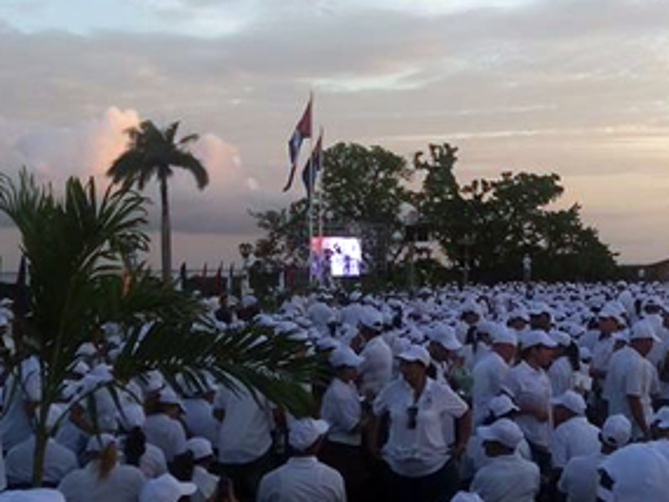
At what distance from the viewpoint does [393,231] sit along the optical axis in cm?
7039

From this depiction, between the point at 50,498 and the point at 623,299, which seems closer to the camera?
the point at 50,498

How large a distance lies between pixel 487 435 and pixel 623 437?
1.44m

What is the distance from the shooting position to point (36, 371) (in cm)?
863

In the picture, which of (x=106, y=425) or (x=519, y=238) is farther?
(x=519, y=238)

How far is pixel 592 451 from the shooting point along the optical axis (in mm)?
8638

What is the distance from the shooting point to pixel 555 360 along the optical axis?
12.2 meters

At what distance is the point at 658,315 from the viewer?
16367 millimetres

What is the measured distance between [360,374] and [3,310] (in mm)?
3065

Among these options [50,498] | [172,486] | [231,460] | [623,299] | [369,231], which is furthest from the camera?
[369,231]

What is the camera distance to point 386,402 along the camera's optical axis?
9478mm

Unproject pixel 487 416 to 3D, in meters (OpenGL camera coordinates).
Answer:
(1.14, -1.23, -9.37)

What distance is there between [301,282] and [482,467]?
41.3m

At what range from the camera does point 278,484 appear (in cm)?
794

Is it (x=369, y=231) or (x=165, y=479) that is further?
(x=369, y=231)

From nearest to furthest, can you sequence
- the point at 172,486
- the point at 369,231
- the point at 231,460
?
1. the point at 172,486
2. the point at 231,460
3. the point at 369,231

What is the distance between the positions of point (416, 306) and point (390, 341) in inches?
520

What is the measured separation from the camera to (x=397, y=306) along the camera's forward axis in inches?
1075

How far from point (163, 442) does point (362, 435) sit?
1575 mm

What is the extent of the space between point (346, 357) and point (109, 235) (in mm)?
3211

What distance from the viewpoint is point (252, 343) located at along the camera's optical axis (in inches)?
292

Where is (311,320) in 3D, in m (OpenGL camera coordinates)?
(-0.34, -1.08, -19.99)

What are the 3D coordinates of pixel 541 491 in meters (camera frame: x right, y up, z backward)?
(1.51, -1.76, -9.20)
